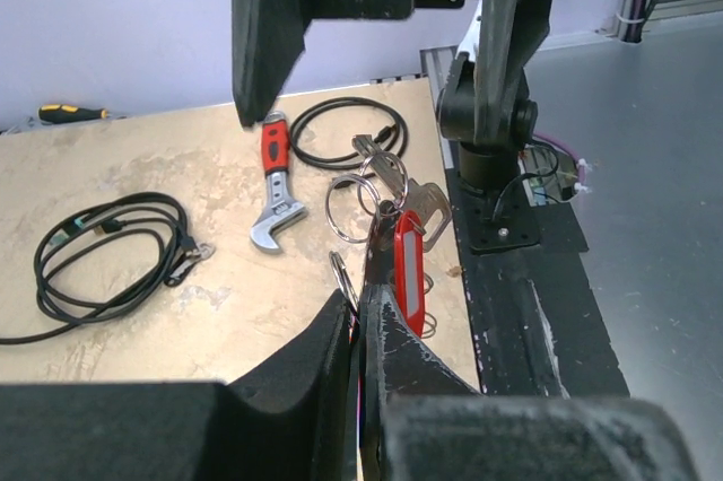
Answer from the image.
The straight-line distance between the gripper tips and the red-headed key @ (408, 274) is 31 millimetres.
